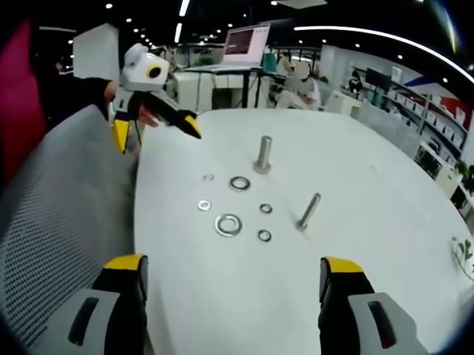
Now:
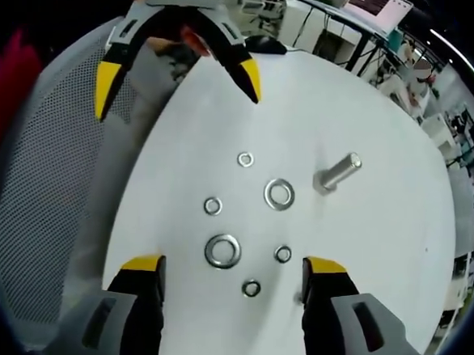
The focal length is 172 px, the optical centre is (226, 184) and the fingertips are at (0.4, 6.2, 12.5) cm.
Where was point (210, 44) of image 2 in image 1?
[162, 114]
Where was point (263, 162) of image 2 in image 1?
[219, 174]
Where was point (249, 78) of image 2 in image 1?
[192, 126]
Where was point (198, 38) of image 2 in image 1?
[148, 116]
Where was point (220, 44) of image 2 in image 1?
[168, 113]
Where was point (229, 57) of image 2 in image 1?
[176, 118]
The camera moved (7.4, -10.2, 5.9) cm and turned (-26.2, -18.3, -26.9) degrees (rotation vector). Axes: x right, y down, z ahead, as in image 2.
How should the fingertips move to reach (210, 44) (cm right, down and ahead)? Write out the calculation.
In image 1: (162, 114)
Lens distortion: large, but it has little effect on this depth
Corrected for the turn = (162, 114) rotated by (26.2, 18.3, 26.9) degrees = (280, -20)
Shift in x = 280 - 210 = 70 px
Pixels from centre = 280 - 226 = 54 px
Depth = (focal length · move right - pixels from centre · move ahead) / shift = (172 · 7.4 - 54 · 5.9) / 70 = (1272.8 - 318.6) / 70 = 954.2 / 70 = 13.6 cm
Right of the camera ≈ -1.7 cm
Down from the camera ≈ -14.8 cm
From the fingertips = (right, down, depth) - fingertips = (-1.7, -14.8, 13.6) - (0.4, 6.2, 12.5) = (-2.1, -21.0, 1.1) cm
If I closed now, would that point be between the fingertips? no
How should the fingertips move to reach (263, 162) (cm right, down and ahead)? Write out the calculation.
In image 1: (219, 174)
Lens distortion: small
Corrected for the turn = (219, 174) rotated by (26.2, 18.3, 26.9) degrees = (305, 99)
Shift in y = 99 - 162 = -63 px
Pixels from centre = 99 - 184 = -85 px
Depth = (focal length · move down - pixels from centre · move ahead) / shift = (172 · (-10.2) - (-85) · 5.9) / (-63) = (-1754.4 - (-501.5)) / (-63) = -1252.9 / (-63) = 19.9 cm
Right of the camera = (x - centre x) · depth / focal length = (263 - 226) · 19.9 / 172 = 4.3 cm
Down from the camera = (y - centre y) · depth / focal length = (162 - 184) · 19.9 / 172 = -2.5 cm
From the fingertips = (right, down, depth) - fingertips = (4.3, -2.5, 19.9) - (0.4, 6.2, 12.5) = (3.9, -8.7, 7.4) cm
If I closed now, would that point be between the fingertips? no
